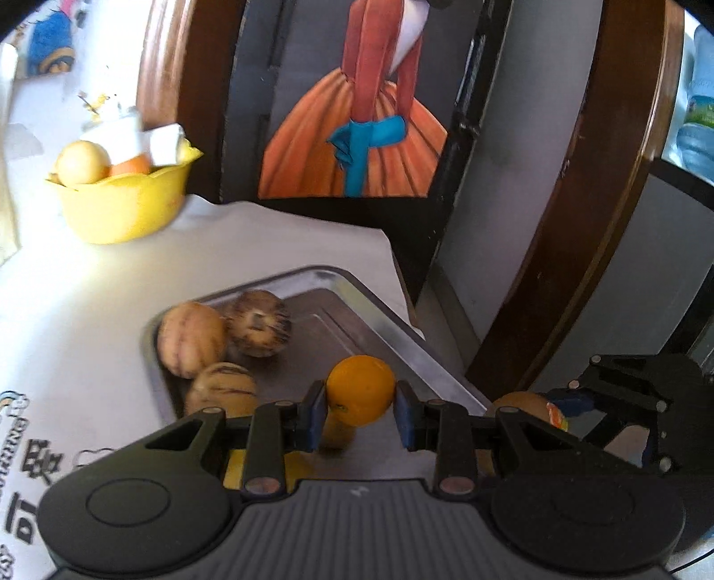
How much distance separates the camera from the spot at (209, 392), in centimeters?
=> 16.4 cm
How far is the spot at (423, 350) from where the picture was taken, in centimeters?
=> 25.8 cm
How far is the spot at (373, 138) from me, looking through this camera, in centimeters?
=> 81.0 cm
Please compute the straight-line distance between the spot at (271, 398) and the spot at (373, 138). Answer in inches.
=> 31.3 in
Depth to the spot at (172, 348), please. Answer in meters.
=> 0.192 m
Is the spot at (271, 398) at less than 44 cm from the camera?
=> yes
